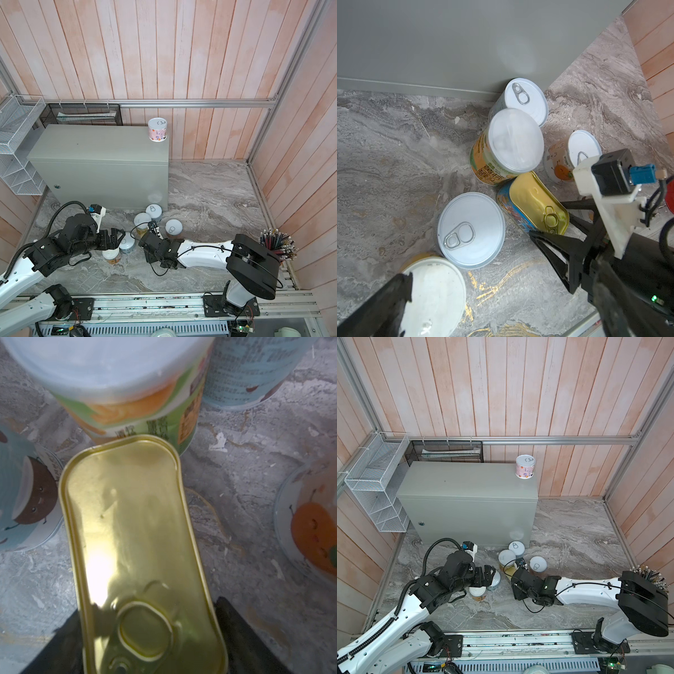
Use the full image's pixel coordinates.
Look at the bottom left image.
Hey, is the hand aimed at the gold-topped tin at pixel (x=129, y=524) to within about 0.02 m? no
